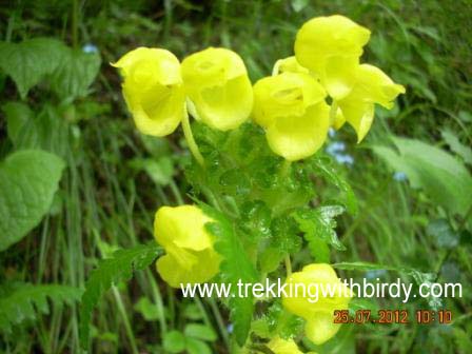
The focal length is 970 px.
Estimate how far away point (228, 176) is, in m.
0.335
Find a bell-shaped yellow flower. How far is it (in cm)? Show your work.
Pixel: (153, 90)
Edges: (141, 47), (164, 135)
Apparent span = √((164 - 141)² + (135 - 47)²) = 91 px
Real span ≈ 3.1 cm
Depth = focal length × real span / apparent span = 970 × 3.1 / 91 = 33.0 cm
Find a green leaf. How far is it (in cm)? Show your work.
Pixel: (233, 271)
Edges: (217, 211), (243, 343)
Apparent span = √((243 - 217)² + (343 - 211)²) = 135 px
Real span ≈ 4.3 cm
Depth = focal length × real span / apparent span = 970 × 4.3 / 135 = 30.9 cm
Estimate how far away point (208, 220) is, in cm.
32.0
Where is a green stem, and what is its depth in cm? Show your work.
Pixel: (191, 140)
Edges: (183, 115), (201, 165)
Apparent span = √((201 - 183)² + (165 - 115)²) = 53 px
Real span ≈ 1.9 cm
Depth = focal length × real span / apparent span = 970 × 1.9 / 53 = 34.8 cm
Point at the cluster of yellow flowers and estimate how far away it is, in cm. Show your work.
Pixel: (271, 95)
Edges: (123, 95), (401, 86)
Apparent span = √((401 - 123)² + (95 - 86)²) = 278 px
Real span ≈ 9.5 cm
Depth = focal length × real span / apparent span = 970 × 9.5 / 278 = 33.1 cm
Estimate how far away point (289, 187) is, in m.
0.336
